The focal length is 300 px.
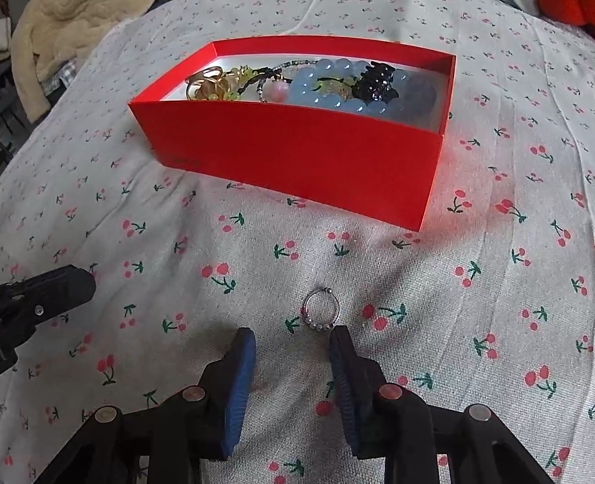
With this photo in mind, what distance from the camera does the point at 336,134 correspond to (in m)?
0.11

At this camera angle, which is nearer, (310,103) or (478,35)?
(310,103)

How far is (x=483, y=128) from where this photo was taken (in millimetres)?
168

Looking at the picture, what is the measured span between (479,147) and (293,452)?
0.19 meters

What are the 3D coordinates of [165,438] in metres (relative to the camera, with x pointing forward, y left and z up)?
(0.054, 0.031, -0.046)

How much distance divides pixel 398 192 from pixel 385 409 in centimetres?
8.7

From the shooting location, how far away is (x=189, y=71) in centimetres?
18.8

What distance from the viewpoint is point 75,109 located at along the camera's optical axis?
0.33m

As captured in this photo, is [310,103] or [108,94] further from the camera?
[108,94]

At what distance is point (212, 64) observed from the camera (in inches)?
7.80

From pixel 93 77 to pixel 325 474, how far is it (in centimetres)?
68.7

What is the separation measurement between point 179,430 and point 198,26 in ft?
1.67

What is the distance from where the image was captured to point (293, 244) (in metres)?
0.14

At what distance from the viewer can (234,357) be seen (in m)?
0.09

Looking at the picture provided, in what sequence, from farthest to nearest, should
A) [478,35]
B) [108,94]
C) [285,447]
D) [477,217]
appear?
[108,94] → [478,35] → [477,217] → [285,447]

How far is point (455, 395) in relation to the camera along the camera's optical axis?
0.09 meters

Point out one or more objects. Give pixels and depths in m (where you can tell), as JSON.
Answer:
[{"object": "orange pumpkin", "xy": [584, 0]}, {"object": "black clip", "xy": [376, 76], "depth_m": 0.132}, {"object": "red box", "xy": [305, 155], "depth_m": 0.132}, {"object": "silver beaded ring", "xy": [320, 311]}]

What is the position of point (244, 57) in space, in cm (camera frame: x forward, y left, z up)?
(19.4, 3.9, 13.9)
